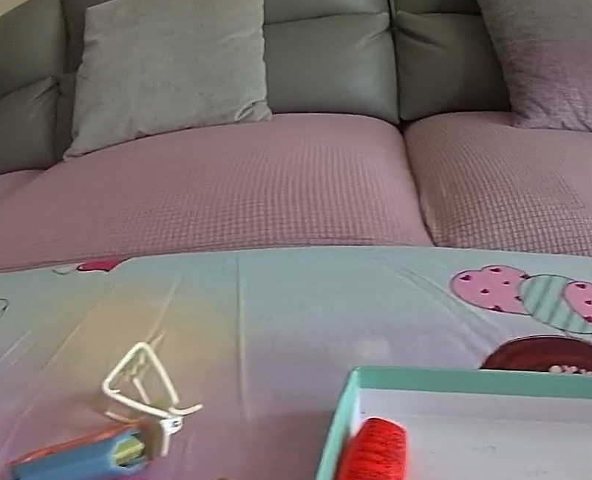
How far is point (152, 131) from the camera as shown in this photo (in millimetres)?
783

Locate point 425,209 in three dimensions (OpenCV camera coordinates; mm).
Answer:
(143, -39, 498)

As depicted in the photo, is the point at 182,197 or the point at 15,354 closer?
the point at 15,354

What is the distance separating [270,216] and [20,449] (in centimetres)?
31.0

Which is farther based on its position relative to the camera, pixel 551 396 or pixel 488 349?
pixel 488 349

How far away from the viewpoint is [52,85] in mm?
1005

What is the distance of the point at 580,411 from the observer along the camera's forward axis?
176 millimetres

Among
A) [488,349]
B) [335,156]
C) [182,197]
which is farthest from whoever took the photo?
[335,156]

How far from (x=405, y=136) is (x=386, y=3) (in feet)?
1.11

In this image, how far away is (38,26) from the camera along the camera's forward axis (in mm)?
994

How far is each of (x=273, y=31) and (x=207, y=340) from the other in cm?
79.5

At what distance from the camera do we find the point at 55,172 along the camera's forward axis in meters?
0.76

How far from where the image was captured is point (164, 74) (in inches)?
30.73

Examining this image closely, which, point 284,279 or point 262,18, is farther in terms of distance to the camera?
point 262,18

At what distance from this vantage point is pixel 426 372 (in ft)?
0.62

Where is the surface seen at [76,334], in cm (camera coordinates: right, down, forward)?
(-15.8, 6.1, 29.6)

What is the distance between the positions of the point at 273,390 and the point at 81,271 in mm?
250

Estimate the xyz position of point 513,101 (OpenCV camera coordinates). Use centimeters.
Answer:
(36.1, -25.9, 69.3)

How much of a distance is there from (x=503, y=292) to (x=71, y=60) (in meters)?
1.17

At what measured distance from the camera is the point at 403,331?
0.844 feet

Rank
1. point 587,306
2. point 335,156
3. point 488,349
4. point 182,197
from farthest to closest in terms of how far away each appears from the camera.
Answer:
point 335,156 → point 182,197 → point 587,306 → point 488,349

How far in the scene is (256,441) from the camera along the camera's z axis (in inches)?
7.89

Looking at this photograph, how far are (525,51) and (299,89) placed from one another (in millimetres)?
424
